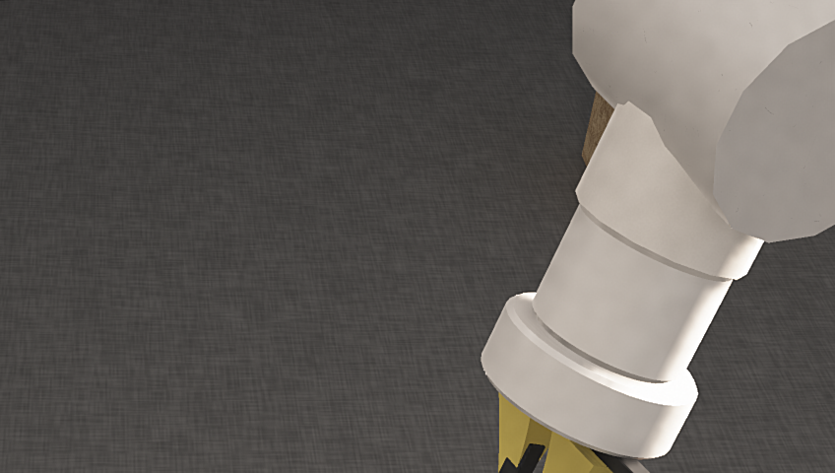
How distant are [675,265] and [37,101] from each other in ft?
9.270

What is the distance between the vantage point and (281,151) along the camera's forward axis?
3.224 m

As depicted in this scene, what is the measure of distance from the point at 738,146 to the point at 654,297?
70 millimetres

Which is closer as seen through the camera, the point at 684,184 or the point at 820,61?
the point at 820,61

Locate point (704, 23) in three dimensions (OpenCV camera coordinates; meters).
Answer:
(0.096, -0.071, 0.544)

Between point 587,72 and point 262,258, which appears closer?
point 587,72

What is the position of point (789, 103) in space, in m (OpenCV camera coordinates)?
(0.122, -0.043, 0.533)

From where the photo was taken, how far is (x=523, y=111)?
3.486 meters

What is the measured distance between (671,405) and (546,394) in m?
0.046

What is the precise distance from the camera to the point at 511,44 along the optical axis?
3.735m

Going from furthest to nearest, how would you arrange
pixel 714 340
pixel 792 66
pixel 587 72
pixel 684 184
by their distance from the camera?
pixel 714 340 > pixel 587 72 > pixel 684 184 > pixel 792 66

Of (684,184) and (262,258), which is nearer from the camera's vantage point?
(684,184)

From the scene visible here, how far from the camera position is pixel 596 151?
600 mm

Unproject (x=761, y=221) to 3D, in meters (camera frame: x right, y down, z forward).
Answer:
(0.119, -0.005, 0.561)

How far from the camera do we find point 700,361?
2845mm

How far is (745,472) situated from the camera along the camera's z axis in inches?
103.05

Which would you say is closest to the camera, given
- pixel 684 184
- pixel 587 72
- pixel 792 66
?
pixel 792 66

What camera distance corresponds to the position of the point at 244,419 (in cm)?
256.0

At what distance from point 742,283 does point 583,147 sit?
479mm

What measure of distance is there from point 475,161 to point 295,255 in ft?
1.712

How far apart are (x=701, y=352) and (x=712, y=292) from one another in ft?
7.615

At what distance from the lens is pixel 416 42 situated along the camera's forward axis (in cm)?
368.0

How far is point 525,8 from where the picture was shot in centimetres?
390.1
